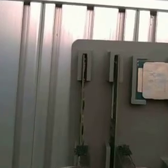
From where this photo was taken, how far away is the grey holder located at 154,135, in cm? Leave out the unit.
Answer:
29.7
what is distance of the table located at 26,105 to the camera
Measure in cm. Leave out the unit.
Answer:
30.3
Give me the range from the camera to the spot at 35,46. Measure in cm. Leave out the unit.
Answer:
30.0
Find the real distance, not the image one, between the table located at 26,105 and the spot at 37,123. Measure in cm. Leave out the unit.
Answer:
2.6
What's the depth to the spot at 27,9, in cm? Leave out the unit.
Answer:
30.3
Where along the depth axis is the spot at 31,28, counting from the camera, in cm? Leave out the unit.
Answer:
29.9
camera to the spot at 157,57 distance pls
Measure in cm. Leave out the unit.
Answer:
29.2
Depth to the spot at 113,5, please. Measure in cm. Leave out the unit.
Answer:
29.8
